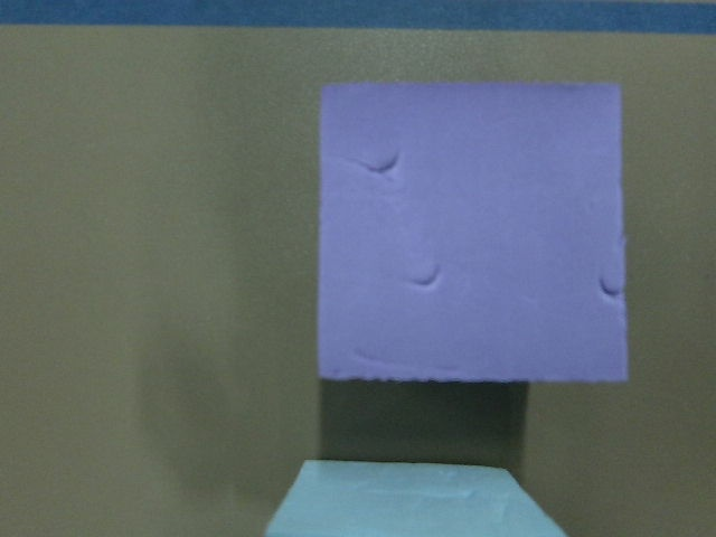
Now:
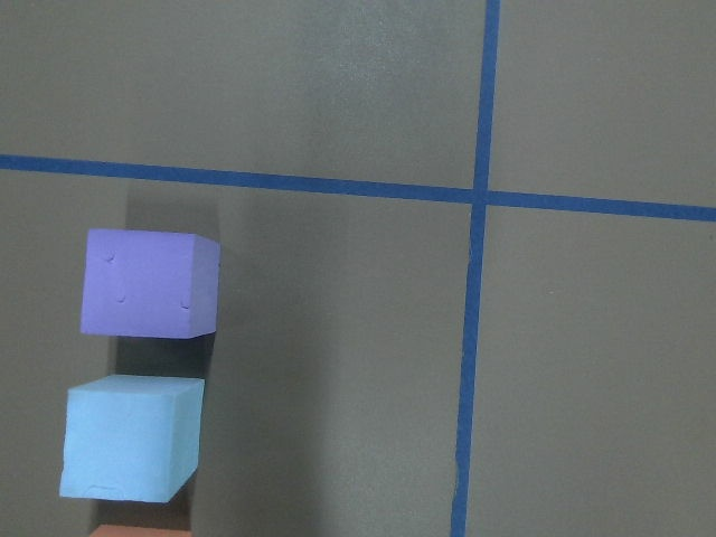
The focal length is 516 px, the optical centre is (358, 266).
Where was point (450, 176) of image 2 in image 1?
out of view
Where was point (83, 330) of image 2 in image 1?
[326, 371]
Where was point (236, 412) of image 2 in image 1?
[589, 522]
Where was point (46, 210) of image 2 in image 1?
[154, 106]
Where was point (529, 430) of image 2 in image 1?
out of view
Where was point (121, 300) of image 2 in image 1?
[427, 280]
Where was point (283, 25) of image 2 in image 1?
out of view
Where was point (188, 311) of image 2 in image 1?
[619, 303]
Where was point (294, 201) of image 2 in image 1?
[685, 57]
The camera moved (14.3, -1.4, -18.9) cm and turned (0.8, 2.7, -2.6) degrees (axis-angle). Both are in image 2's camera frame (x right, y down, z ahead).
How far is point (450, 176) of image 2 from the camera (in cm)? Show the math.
Same point in image 1: out of view, so can't triangulate
Depth ~ 36.0 cm
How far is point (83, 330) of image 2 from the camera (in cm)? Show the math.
Same point in image 1: (326, 371)
Lens distortion: small
Corrected for the turn = (326, 371) rotated by (-0.8, -2.7, 2.6) degrees = (296, 377)
Shift in x = 296 - 83 = 213 px
Pixels from centre = 296 - 358 = -62 px
Depth = (focal length * move right - pixels from centre * move ahead) / shift = (516 * 14.3 - (-62) * (-18.9)) / 213 = (7378.8 - 1171.8) / 213 = 6207 / 213 = 29.1 cm
